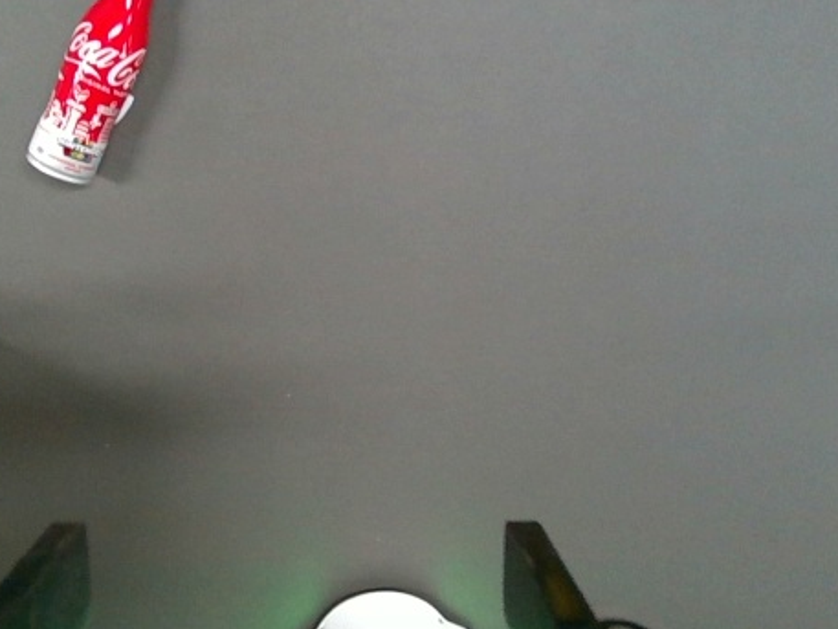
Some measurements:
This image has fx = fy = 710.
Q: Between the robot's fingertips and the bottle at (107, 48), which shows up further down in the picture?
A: The robot's fingertips are further down in the picture.
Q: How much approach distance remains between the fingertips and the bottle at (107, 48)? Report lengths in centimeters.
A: About 38.0 centimeters along the axis.
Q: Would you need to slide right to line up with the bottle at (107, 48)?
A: no
